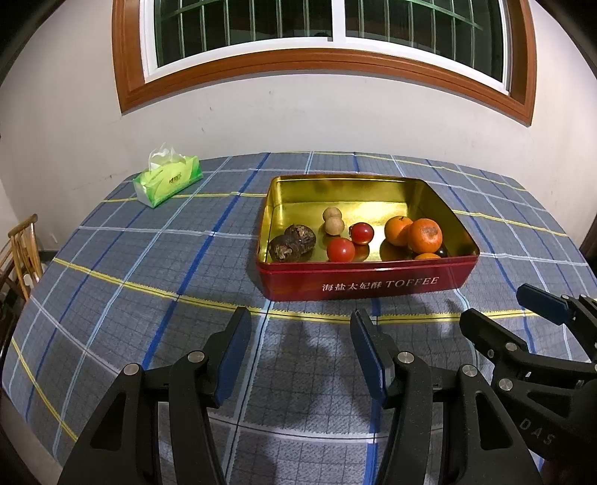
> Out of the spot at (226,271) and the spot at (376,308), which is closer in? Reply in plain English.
Of the spot at (226,271) and the spot at (376,308), the camera is closer to the spot at (376,308).
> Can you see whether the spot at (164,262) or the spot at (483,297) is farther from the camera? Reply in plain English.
When the spot at (164,262) and the spot at (483,297) are compared by camera distance, the farther is the spot at (164,262).
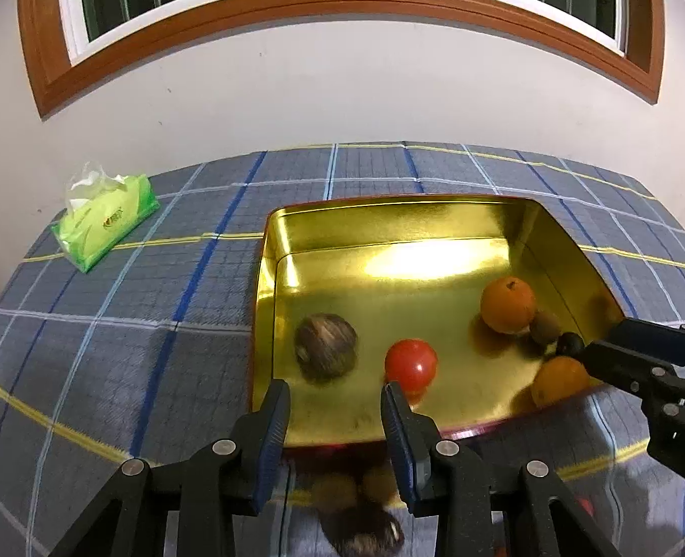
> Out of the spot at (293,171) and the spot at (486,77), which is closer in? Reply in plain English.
Of the spot at (293,171) and the spot at (486,77), the camera is closer to the spot at (293,171).
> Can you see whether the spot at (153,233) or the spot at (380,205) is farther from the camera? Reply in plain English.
When the spot at (153,233) and the spot at (380,205) are compared by camera distance, the farther is the spot at (153,233).
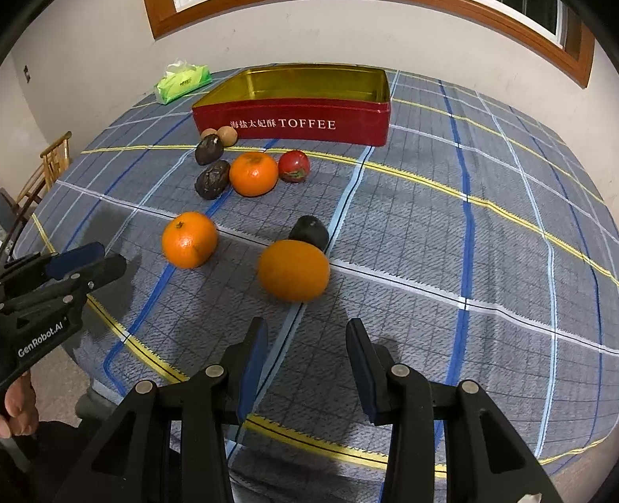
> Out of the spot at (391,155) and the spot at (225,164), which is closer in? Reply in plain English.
Of the spot at (391,155) and the spot at (225,164), the camera is closer to the spot at (225,164).
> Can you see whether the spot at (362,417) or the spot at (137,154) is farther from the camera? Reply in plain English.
When the spot at (362,417) and the spot at (137,154) are compared by camera distance, the farther is the spot at (137,154).
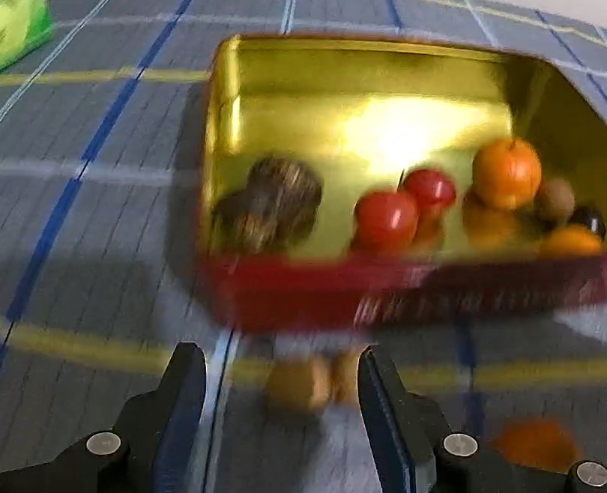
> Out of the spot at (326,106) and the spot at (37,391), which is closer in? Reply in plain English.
Of the spot at (326,106) and the spot at (37,391), the camera is closer to the spot at (37,391).
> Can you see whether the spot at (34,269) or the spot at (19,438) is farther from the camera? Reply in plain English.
When the spot at (34,269) and the spot at (19,438) are compared by camera distance, the farther is the spot at (34,269).
